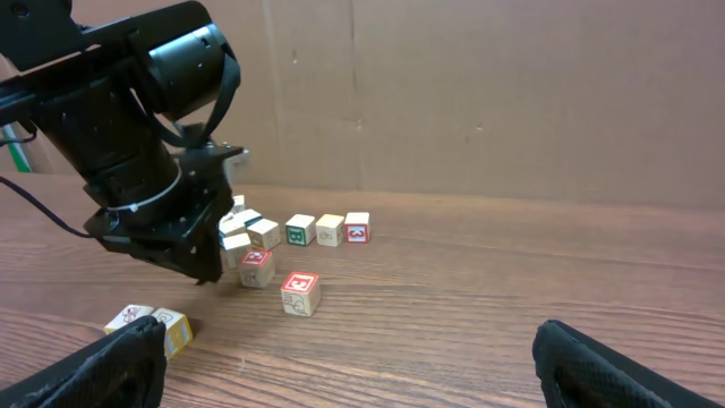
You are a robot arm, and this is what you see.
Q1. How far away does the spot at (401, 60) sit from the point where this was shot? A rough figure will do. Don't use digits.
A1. Twenty-one inches.

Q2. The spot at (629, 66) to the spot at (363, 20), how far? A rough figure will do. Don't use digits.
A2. Fourteen inches.

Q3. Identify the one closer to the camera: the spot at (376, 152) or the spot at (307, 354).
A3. The spot at (307, 354).

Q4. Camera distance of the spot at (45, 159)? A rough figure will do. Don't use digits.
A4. Thirty-three inches.

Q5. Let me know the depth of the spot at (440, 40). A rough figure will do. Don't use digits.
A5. Twenty inches.

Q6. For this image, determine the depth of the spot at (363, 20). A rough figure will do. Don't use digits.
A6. Twenty-one inches.

